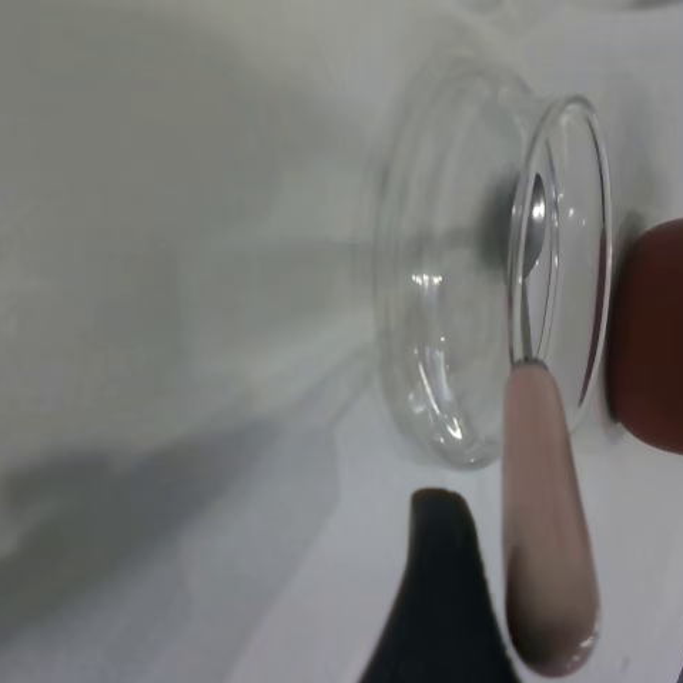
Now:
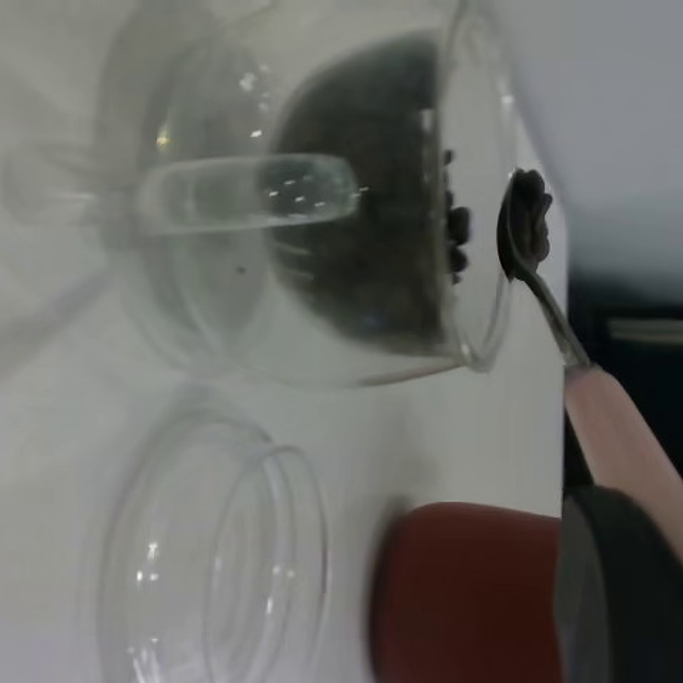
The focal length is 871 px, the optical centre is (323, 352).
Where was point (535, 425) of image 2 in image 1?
out of view
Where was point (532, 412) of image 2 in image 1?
out of view
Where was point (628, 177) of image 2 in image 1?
out of view
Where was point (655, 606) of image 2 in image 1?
on the gripper
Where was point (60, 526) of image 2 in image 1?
[322, 193]
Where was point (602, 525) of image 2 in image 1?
on the gripper
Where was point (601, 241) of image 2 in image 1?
out of view
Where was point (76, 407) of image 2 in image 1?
[329, 37]
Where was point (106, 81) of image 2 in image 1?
out of view
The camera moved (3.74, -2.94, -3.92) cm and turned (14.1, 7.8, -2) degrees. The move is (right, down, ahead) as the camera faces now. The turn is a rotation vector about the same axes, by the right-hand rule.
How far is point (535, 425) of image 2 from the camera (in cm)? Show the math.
Same point in image 1: out of view, so can't triangulate
Depth ≈ 75.8 cm
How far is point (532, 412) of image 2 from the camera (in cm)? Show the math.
Same point in image 1: out of view, so can't triangulate
Depth ≈ 74.3 cm
